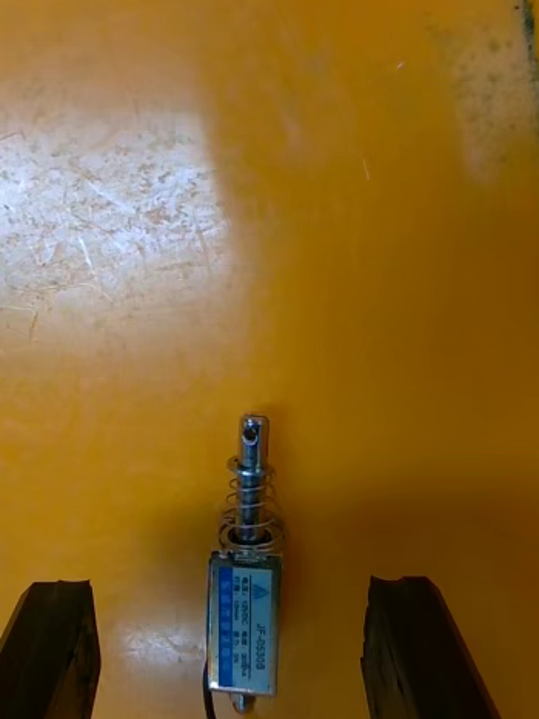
> Give me the range from the camera to the point at column 160, row 708.
The point at column 160, row 708 sits about 5.6 inches away.
> depth from camera for the point at column 184, row 561
It's about 5.3 inches away.
> Give the depth of the point at column 472, row 564 relative to the camera.
It's roughly 5.2 inches from the lens.
> Please report the distance between the lens and the point at column 505, row 293.
4.7 inches or so.
> Estimate the real-world distance between the point at column 97, row 167 and the point at column 282, row 345.
About 2.0 inches.
